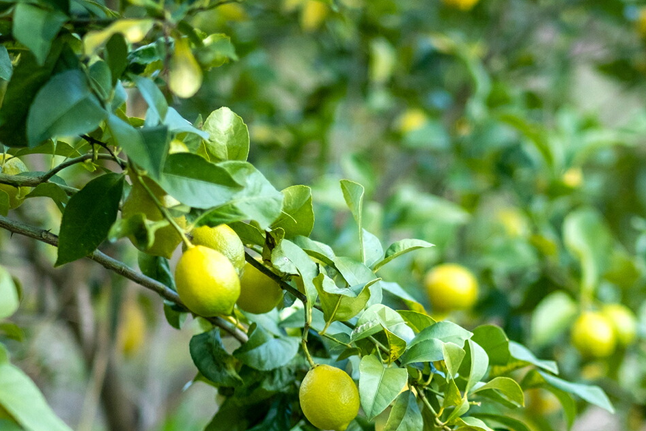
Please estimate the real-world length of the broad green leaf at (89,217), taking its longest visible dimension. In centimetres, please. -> 9.7 cm.
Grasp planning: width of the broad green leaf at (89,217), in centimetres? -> 4.4 cm.
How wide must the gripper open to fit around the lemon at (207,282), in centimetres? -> 6.4 cm.
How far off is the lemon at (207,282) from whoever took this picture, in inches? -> 36.2 in.
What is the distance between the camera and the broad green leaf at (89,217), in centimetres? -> 98.6 cm.
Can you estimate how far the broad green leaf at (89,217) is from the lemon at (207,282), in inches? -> 5.8 in.
